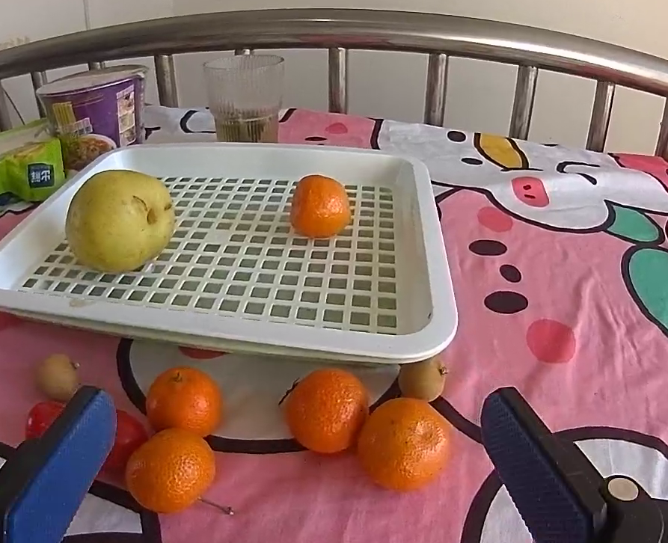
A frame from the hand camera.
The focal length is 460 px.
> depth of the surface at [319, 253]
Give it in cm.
32.2
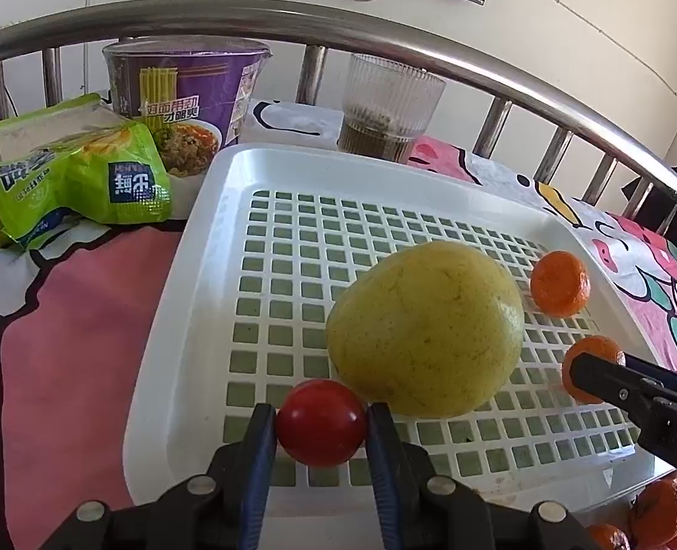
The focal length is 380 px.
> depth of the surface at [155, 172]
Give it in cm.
20.1
